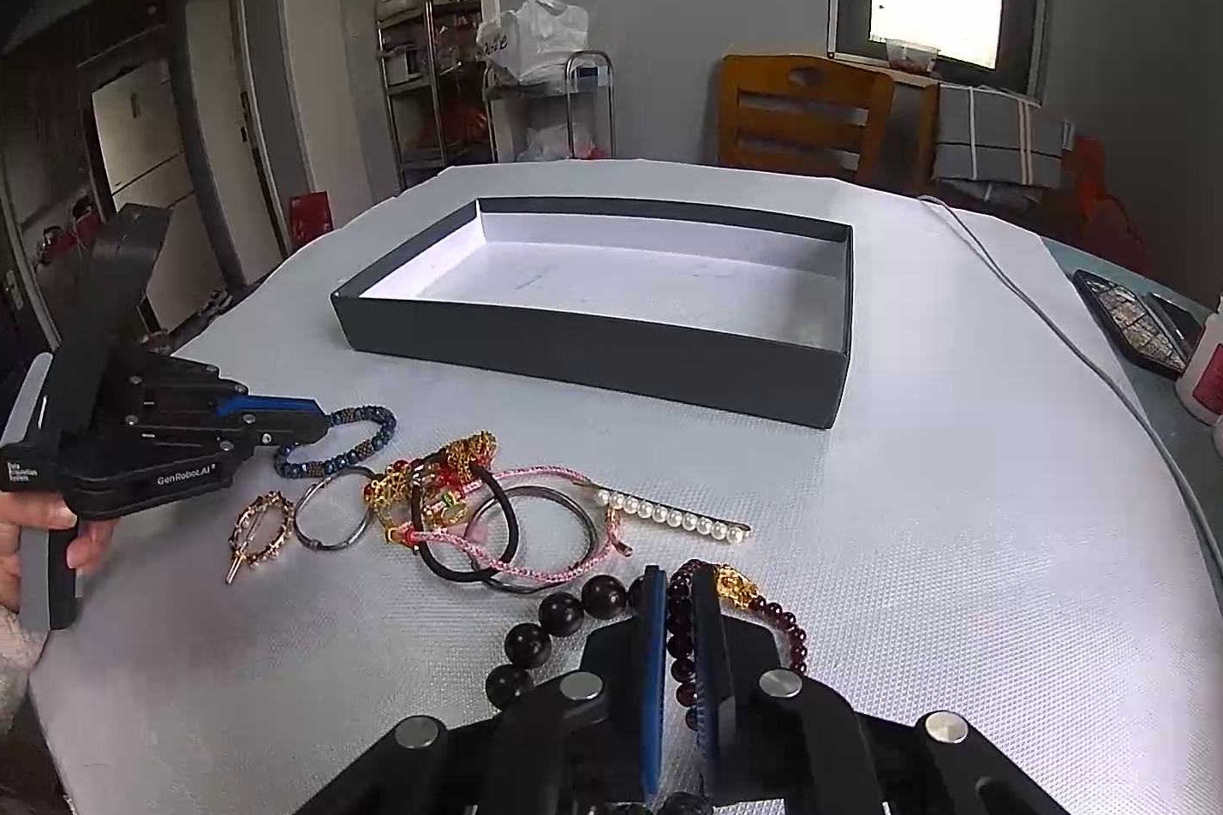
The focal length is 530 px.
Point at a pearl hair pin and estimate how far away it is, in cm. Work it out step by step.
Pixel: (611, 499)
Edge pixels: (594, 496), (746, 536)
Size in pixels = √((746 − 594)² + (536 − 496)²) = 157 px
Physical size ≈ 5.8 cm
Distance = focal length × physical size / size in pixels = 530 × 5.8 / 157 = 19.6 cm
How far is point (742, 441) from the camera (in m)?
0.225
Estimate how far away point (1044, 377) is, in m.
0.264
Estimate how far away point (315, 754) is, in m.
0.122
